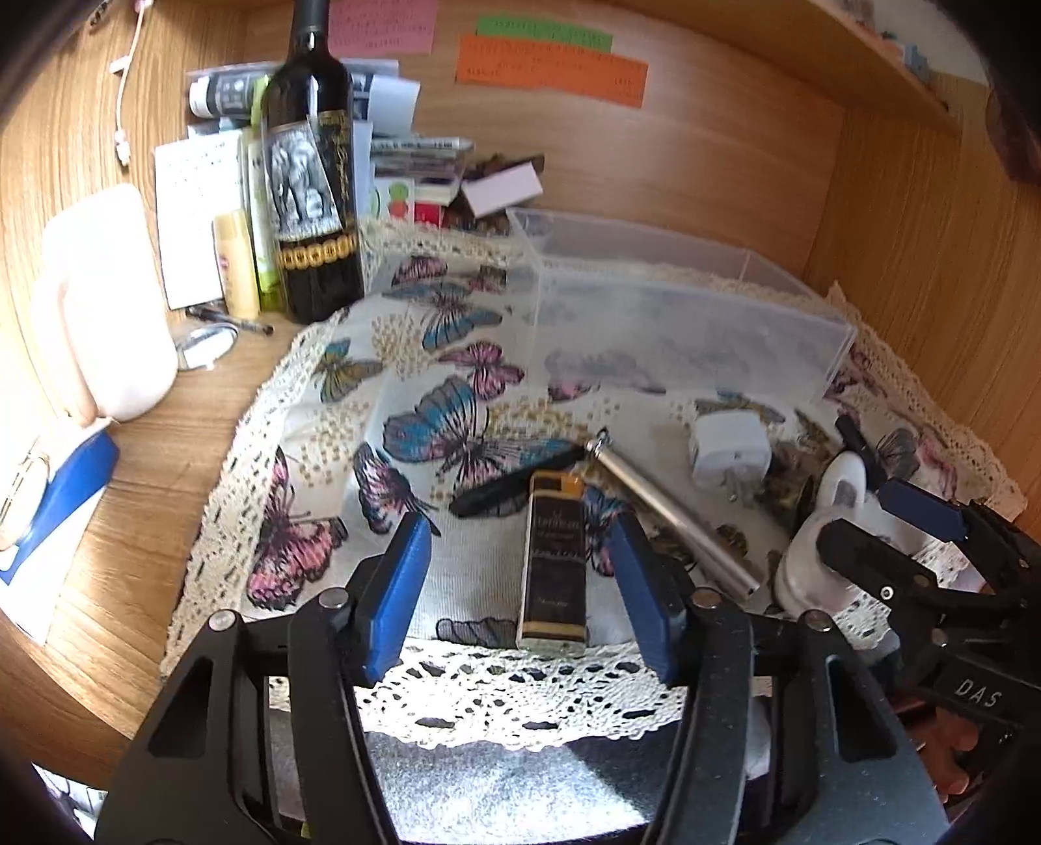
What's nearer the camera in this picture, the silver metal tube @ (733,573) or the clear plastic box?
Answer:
The silver metal tube
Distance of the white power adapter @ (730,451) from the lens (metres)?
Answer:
Approx. 0.167 m
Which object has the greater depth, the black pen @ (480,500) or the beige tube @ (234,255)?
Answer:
The beige tube
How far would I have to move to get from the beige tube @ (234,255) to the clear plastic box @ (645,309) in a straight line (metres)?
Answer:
Approx. 0.312 m
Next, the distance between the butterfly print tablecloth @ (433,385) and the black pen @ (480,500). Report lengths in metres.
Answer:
Approx. 0.081 m
